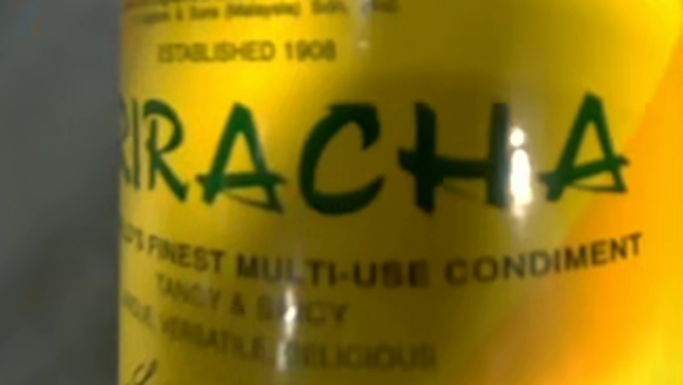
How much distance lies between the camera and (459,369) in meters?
0.052

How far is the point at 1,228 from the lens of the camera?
0.325 feet

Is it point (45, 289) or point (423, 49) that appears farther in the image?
point (45, 289)

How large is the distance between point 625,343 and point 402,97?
0.027 metres

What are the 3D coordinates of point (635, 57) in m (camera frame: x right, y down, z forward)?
(0.025, -0.011, 0.054)

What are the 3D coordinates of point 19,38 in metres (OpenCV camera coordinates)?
(-0.040, -0.020, 0.092)

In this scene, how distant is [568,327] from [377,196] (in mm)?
18

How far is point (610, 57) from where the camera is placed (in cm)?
5.3

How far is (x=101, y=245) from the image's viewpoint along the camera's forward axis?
0.328 ft

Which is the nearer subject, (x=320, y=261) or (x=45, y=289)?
(x=320, y=261)

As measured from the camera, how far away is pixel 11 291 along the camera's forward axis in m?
0.101

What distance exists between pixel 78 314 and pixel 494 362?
70 mm

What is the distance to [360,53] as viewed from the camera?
51mm

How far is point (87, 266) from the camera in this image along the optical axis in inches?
3.97

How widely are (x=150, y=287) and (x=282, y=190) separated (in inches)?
0.65

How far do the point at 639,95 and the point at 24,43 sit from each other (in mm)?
76

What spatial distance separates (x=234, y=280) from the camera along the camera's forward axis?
0.056 metres

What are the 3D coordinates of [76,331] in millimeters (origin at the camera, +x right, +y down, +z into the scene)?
(-37, 19, 104)

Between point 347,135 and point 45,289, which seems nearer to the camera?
point 347,135

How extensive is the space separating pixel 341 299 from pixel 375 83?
0.017 meters

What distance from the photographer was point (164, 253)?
2.37 inches
